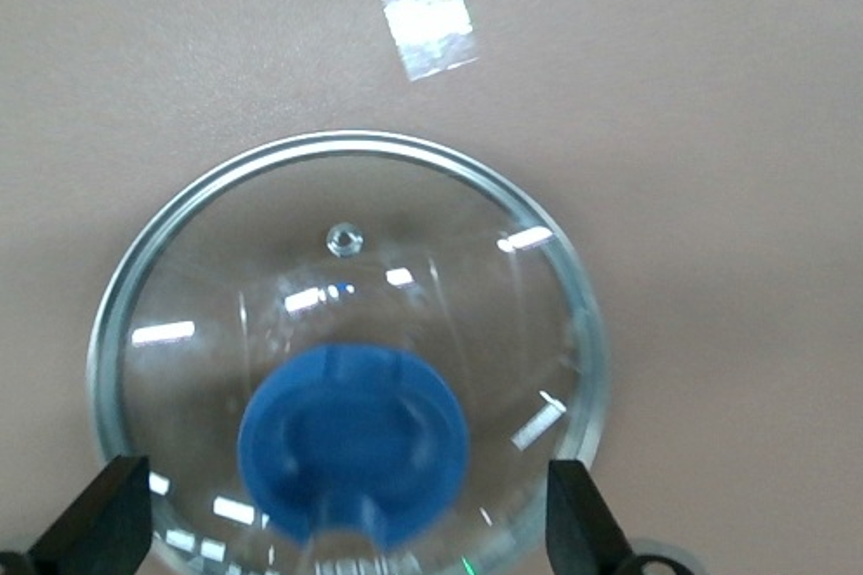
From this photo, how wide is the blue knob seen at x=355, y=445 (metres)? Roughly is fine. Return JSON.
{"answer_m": 0.07}
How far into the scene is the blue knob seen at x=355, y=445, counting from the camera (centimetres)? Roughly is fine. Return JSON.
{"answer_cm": 19}
